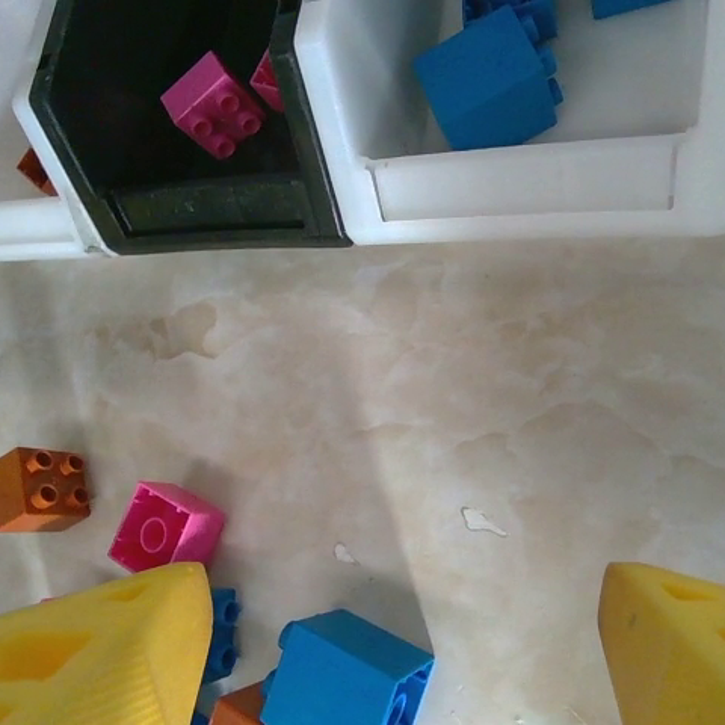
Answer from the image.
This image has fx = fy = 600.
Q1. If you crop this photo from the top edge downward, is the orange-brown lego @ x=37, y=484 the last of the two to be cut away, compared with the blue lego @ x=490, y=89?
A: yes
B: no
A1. A

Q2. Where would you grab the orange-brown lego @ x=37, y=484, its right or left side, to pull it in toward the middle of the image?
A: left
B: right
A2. B

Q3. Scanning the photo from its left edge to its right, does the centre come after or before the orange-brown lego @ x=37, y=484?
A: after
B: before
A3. A

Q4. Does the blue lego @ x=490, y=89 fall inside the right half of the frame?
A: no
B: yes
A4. B

